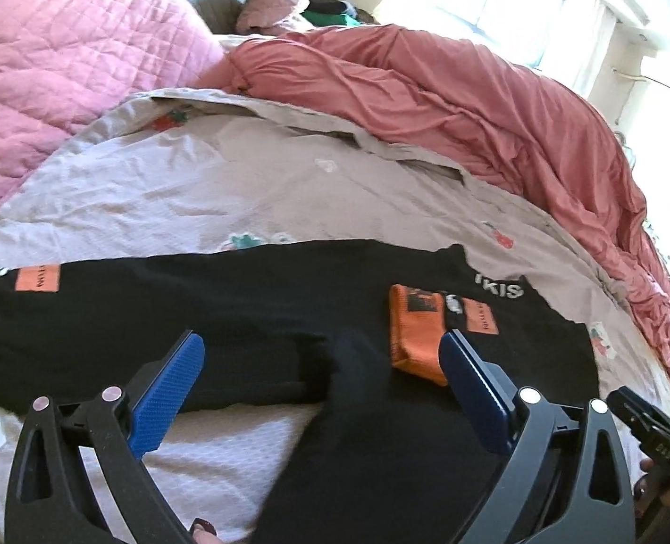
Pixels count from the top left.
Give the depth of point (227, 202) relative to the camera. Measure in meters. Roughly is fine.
I'd say 0.29 m.
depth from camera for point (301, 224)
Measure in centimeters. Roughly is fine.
Estimated at 30 cm.
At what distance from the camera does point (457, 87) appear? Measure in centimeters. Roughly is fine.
Estimated at 49 cm.
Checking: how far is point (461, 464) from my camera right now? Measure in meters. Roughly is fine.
The camera is 0.16 m from point (461, 464).
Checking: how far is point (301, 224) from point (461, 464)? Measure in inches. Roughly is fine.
I'd say 11 in.
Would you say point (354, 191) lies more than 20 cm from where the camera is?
Yes.
